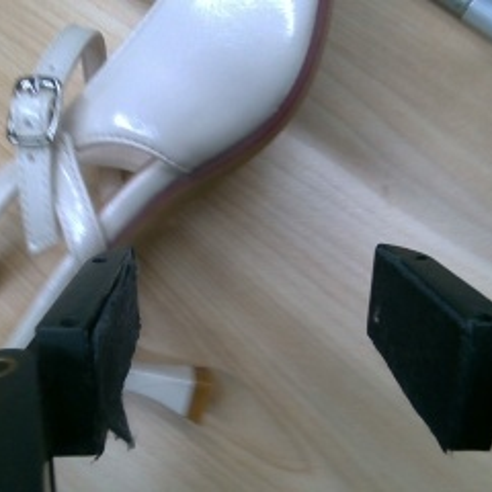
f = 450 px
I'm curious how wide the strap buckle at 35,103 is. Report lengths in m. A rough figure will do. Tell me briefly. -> The true width of the strap buckle at 35,103 is 0.01 m.
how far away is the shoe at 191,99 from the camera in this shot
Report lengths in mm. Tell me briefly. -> The camera is separated from the shoe at 191,99 by 114 mm.
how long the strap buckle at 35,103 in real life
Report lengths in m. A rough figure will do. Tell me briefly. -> Lengthwise, the strap buckle at 35,103 comes in at around 0.02 m.
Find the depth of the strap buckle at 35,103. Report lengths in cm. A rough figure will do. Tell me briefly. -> The strap buckle at 35,103 sits 11 cm from the camera.
